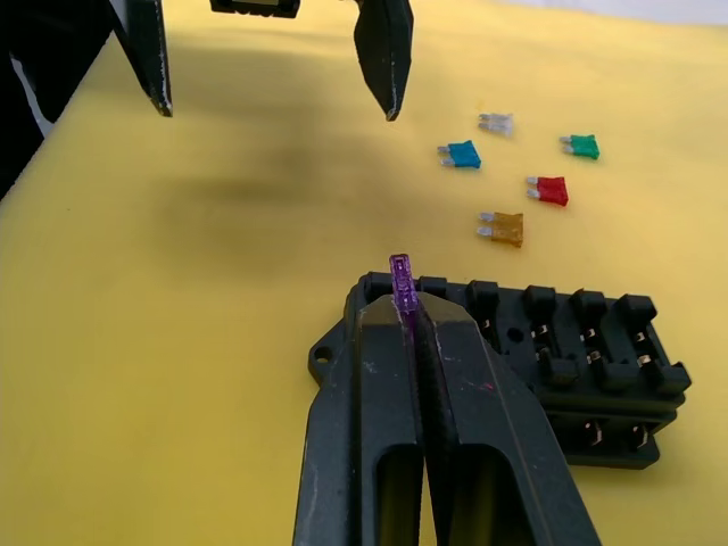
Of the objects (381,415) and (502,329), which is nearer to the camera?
(381,415)

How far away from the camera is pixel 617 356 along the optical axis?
0.119 m

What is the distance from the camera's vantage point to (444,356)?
0.068 m

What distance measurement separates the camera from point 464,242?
17.3 centimetres

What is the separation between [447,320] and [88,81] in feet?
0.781

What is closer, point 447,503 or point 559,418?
point 447,503

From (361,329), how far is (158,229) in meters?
0.118

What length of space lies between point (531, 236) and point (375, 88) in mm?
85

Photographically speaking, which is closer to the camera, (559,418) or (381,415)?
(381,415)

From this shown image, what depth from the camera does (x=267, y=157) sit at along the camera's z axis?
0.628ft

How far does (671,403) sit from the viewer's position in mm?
115

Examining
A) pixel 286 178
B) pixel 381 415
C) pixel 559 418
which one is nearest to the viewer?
pixel 381 415

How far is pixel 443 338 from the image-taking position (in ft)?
0.235

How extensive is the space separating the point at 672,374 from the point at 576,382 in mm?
25

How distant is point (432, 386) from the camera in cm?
6.7

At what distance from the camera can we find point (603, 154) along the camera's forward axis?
0.217 m

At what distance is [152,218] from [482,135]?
0.156 meters

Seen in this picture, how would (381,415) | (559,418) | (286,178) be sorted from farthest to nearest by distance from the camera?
(286,178) > (559,418) > (381,415)

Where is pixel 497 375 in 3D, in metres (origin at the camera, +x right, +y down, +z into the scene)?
(0.021, 0.016, 0.067)

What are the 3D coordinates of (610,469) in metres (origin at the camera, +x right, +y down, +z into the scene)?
(0.071, 0.056, 0.123)

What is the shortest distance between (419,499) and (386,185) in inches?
5.74

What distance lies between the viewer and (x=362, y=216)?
176 mm

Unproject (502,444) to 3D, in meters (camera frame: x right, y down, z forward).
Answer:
(0.019, 0.023, 0.058)
